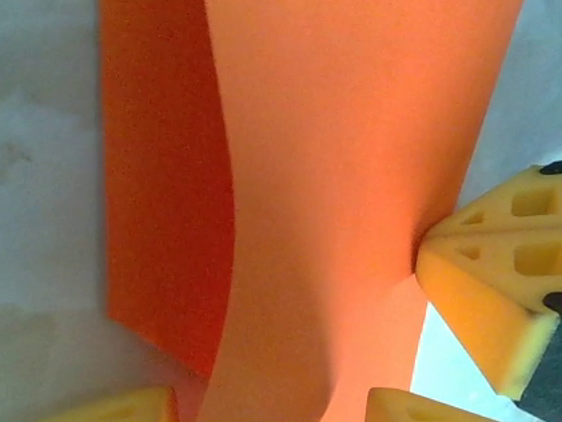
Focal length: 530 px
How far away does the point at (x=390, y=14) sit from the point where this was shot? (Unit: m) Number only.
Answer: 0.099
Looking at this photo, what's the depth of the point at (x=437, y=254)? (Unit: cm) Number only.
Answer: 12.9
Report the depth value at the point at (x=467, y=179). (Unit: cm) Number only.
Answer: 14.4
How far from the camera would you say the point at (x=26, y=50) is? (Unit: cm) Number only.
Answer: 6.2
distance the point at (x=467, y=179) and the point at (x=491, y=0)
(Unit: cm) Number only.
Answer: 4.6
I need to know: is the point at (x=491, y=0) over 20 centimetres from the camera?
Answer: no
